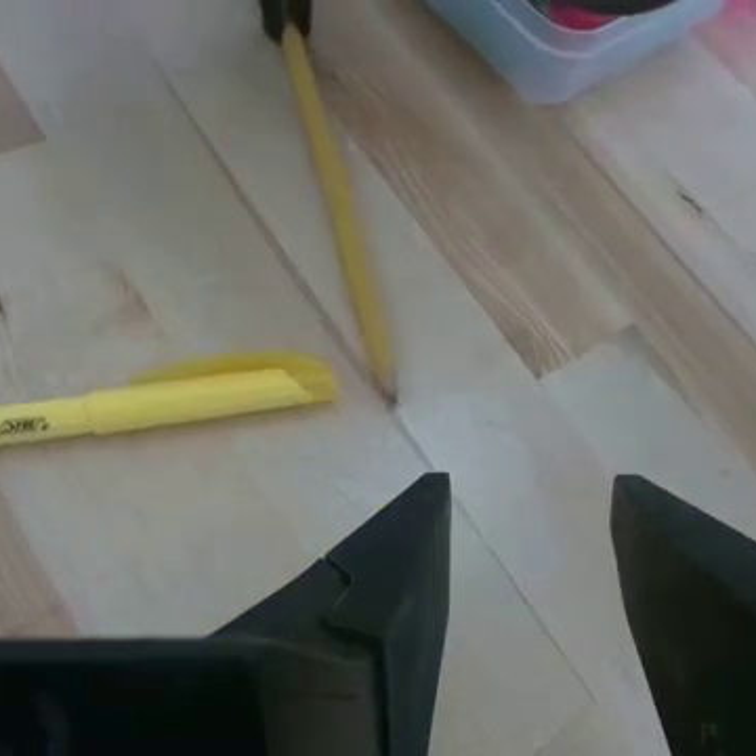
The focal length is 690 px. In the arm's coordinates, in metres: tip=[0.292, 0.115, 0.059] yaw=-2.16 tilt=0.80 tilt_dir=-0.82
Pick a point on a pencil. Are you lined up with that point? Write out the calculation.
Pencil: pixel (337, 211)
Where the gripper would land, going straight down: (437, 573)
Offset right in the picture ≈ -0.035 m
Offset up in the picture ≈ 0.115 m
Picture right, in the arm's axes = (cos(yaw), sin(yaw)) = (cos(-2.16), sin(-2.16)) = (-0.556, -0.831)
Picture up, in the arm's axes = (-sin(yaw), cos(yaw)) = (0.831, -0.556)
Move = offset right × picture right + offset up × picture up = -0.035 × (-0.556, -0.831) + 0.115 × (0.831, -0.556) = (0.115, -0.035) m
Goal = tip + move = (0.292, 0.115) + (0.115, -0.035) = (0.407, 0.080) m
Distance to move = √(0.115² + (-0.035)²) = 0.120 m
Lined up (within 0.02 m)? 0.120 ≥ 0.02, so no
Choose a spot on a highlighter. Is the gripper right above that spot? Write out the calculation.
Highlighter: pixel (70, 421)
Where the gripper would land, going straight down: (437, 573)
Offset right in the picture ≈ -0.096 m
Offset up in the picture ≈ 0.034 m
Picture right, in the arm's axes = (cos(yaw), sin(yaw)) = (cos(-2.16), sin(-2.16)) = (-0.556, -0.831)
Picture up, in the arm's axes = (-sin(yaw), cos(yaw)) = (0.831, -0.556)
Move = offset right × picture right + offset up × picture up = -0.096 × (-0.556, -0.831) + 0.034 × (0.831, -0.556) = (0.082, 0.061) m
Goal = tip + move = (0.292, 0.115) + (0.082, 0.061) = (0.374, 0.176) m
Distance to move = √(0.082² + 0.061²) = 0.102 m
Lined up (within 0.02 m)? 0.102 ≥ 0.02, so no
